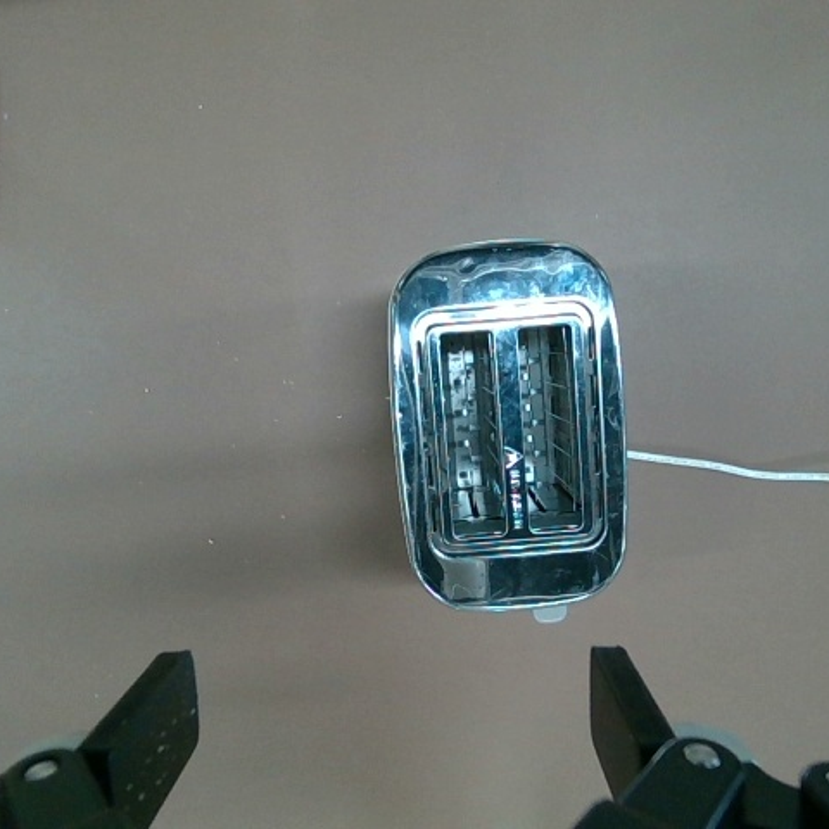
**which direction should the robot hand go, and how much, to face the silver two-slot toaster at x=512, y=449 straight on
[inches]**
2.5 inches to the right and 0.2 inches up.

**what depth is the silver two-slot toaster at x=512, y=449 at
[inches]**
17.5 inches.

